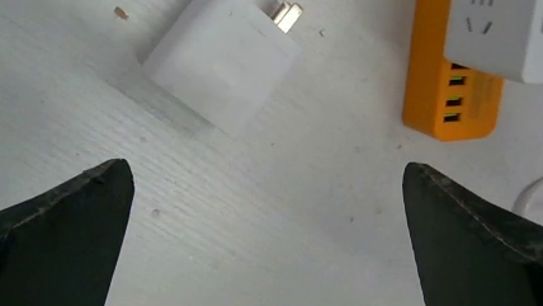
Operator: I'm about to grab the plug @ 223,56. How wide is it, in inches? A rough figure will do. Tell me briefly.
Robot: From the image, the width of the plug @ 223,56 is estimated at 2 inches.
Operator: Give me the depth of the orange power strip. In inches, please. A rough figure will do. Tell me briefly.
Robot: Seen from the camera, the orange power strip lies at a depth of 11 inches.
